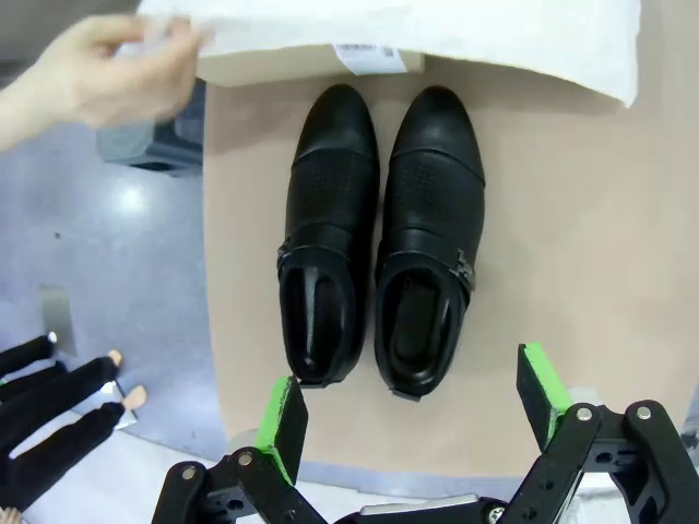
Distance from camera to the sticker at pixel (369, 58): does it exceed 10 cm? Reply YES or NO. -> YES.
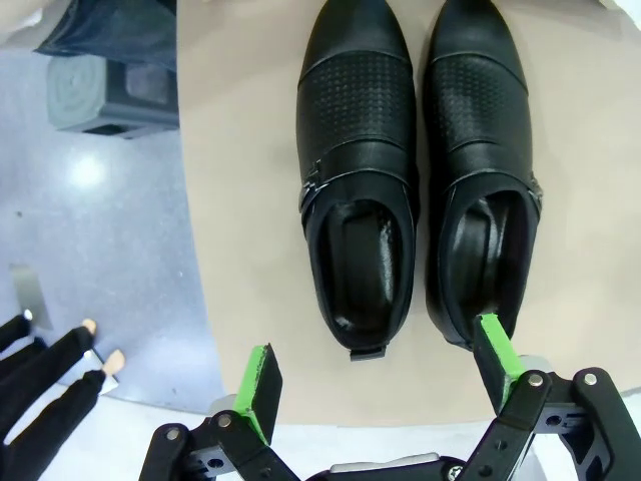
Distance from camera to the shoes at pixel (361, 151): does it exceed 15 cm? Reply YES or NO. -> YES.
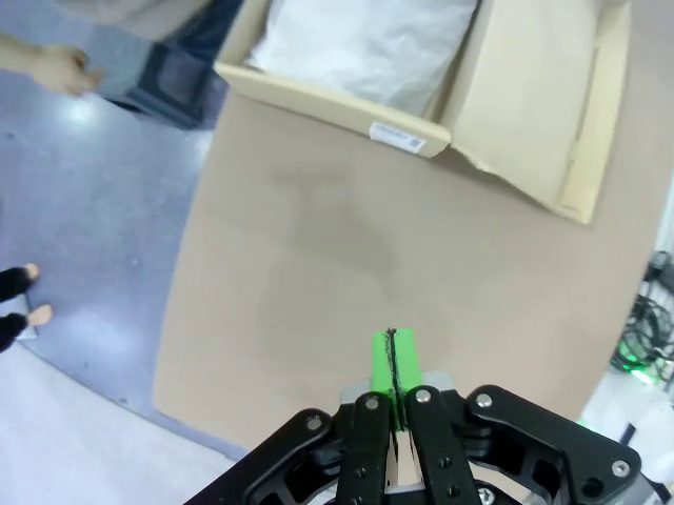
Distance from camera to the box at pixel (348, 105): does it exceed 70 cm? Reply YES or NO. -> NO.
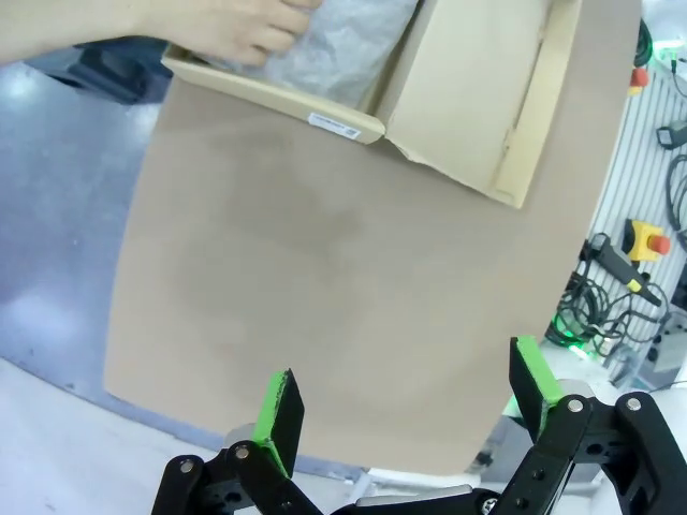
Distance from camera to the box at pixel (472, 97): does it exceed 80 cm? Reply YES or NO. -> NO.
